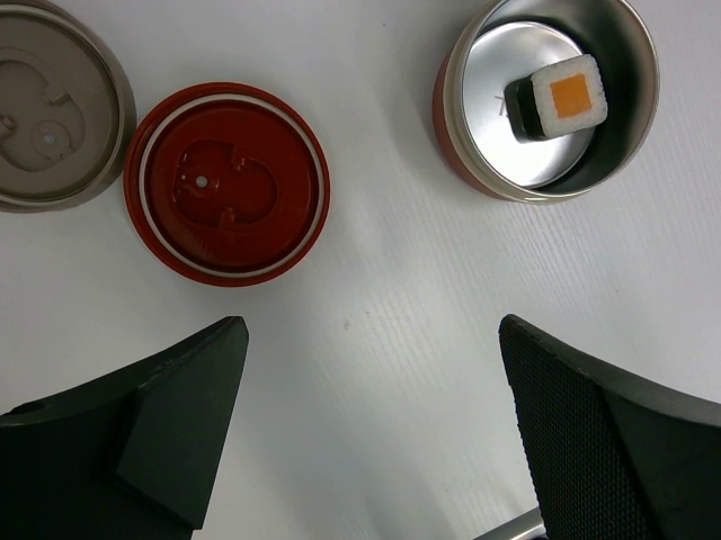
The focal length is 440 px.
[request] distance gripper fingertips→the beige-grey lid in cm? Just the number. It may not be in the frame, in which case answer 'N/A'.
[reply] 23.8
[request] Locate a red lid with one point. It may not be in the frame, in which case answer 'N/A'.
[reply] column 225, row 183
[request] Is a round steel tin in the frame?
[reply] yes
